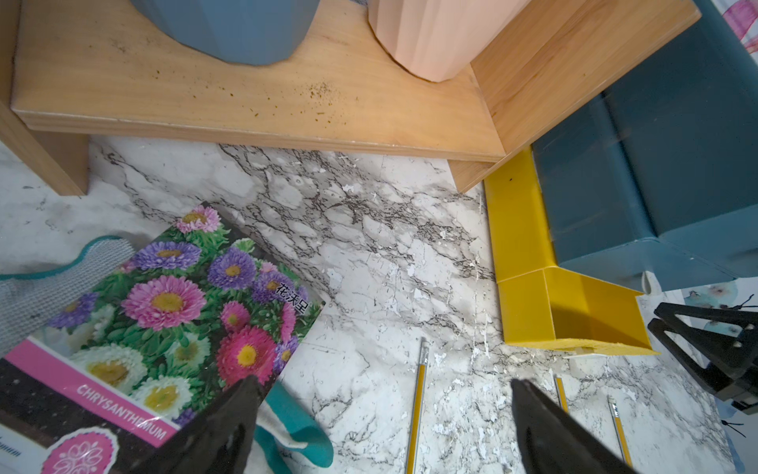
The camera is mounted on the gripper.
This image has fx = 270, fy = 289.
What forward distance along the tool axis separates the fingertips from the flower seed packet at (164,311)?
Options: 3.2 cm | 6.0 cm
6.0 cm
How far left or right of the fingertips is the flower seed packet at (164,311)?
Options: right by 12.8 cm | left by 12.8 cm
left by 12.8 cm
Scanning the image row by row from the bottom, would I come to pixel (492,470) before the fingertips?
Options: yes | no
yes
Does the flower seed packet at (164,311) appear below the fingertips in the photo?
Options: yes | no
no
